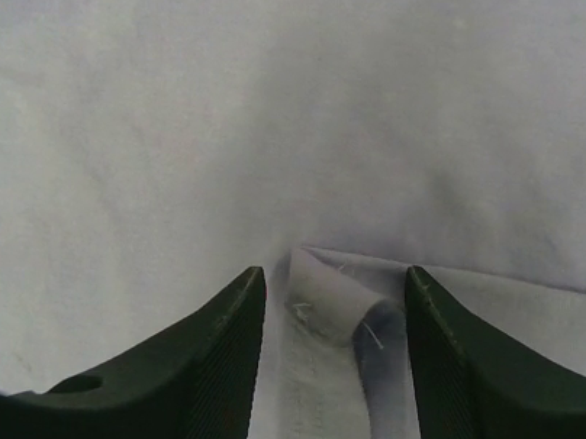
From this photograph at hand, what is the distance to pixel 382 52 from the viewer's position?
14.4 centimetres

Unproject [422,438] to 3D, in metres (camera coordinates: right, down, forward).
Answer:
(0.027, 0.045, 0.115)

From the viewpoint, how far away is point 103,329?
0.586 feet

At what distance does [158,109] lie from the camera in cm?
16.3

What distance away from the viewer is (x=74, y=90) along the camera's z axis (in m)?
0.169

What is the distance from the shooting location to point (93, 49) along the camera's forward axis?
0.543 ft

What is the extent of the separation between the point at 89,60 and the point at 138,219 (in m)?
0.048

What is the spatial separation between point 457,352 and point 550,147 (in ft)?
0.239

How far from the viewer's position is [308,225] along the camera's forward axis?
0.510 ft

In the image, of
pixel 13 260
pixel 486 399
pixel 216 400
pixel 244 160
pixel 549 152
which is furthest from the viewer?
pixel 13 260

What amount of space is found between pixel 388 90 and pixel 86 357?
0.400 feet

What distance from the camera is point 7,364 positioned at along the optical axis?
0.627 feet

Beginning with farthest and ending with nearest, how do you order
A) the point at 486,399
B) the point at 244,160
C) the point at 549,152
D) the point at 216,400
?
1. the point at 244,160
2. the point at 549,152
3. the point at 216,400
4. the point at 486,399

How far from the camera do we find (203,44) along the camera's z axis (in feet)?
0.512

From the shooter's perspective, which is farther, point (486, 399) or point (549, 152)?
point (549, 152)

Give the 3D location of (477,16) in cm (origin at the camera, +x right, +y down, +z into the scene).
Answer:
(4.6, -5.0, 13.6)

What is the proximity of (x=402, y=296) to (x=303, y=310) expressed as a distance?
0.089ft

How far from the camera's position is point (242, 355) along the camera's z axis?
4.43 inches

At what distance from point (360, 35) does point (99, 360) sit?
124 mm

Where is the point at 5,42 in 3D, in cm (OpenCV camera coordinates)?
(-8.5, -5.2, 17.3)

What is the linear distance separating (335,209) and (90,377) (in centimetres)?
8.5

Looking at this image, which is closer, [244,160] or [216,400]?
[216,400]
